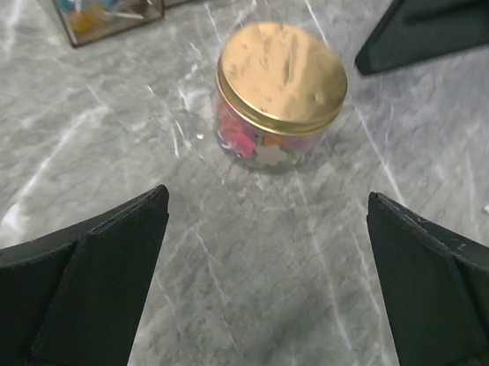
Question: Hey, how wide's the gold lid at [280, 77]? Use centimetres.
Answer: Approximately 7.8 centimeters.

